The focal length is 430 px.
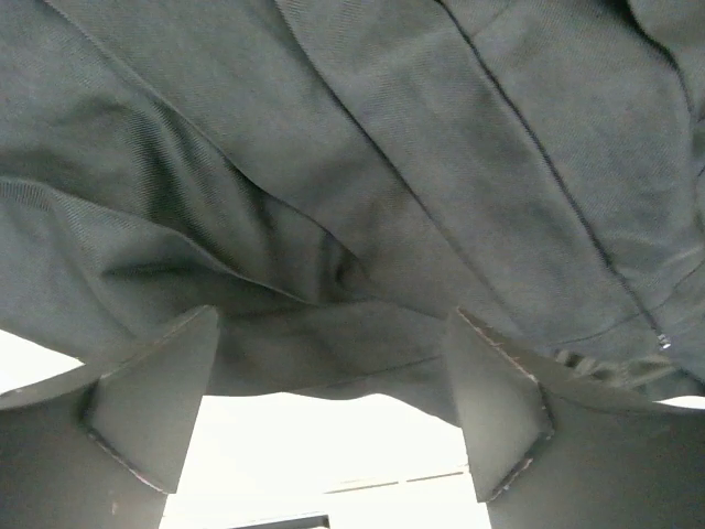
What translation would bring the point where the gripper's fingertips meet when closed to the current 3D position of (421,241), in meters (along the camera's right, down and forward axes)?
(0.045, -0.031, 0.075)

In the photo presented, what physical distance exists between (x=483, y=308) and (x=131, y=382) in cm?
19.3

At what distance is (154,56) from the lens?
0.178 meters

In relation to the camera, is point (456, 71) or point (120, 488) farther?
point (456, 71)

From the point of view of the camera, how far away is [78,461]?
75 millimetres

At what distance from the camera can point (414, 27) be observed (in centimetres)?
17.7

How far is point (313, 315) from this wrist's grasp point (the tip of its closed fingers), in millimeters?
94

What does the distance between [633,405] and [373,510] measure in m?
0.325

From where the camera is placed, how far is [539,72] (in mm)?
185

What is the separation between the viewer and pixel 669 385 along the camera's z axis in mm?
294

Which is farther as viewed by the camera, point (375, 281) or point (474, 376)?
point (375, 281)

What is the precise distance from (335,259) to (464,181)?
0.254 ft

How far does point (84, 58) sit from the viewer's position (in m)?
0.178

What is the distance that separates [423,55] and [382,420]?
0.233 meters

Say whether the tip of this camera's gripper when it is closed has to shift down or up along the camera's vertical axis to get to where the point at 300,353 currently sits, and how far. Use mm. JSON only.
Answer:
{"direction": "down", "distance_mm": 31}

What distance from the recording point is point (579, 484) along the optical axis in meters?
0.065

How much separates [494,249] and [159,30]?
18.3cm

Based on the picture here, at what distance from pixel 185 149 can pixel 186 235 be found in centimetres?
3.9

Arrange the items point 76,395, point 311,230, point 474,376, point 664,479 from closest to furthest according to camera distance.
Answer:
1. point 664,479
2. point 76,395
3. point 474,376
4. point 311,230

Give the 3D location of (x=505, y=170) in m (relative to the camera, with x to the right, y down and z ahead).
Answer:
(0.077, -0.047, 0.206)

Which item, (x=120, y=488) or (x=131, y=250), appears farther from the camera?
(x=131, y=250)

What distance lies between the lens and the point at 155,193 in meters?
0.198

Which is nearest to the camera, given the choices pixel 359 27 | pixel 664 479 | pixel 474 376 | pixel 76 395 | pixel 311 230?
pixel 664 479

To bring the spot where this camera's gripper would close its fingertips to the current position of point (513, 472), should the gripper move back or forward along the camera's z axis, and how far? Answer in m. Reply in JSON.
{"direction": "back", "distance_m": 0.060}

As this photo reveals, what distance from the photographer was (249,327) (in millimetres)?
238

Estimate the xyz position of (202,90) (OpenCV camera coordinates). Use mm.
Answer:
(-62, -78, 188)

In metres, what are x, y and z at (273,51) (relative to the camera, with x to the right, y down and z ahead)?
(-0.030, -0.093, 0.184)
